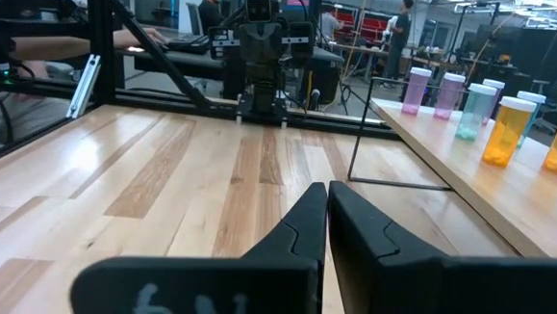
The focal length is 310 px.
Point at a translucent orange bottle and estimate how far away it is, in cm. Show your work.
Position in the image: (517, 110)
Edge pixels: (489, 163), (520, 99)
Size in the image = √((520 − 489)² + (163 − 99)²) = 71 px
Physical size ≈ 6.3 cm
Depth = focal length × physical size ÷ size in the image = 310 × 6.3 ÷ 71 = 27.5 cm
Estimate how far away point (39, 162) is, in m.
0.442
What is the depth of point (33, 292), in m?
0.259
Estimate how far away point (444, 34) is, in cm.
389.7
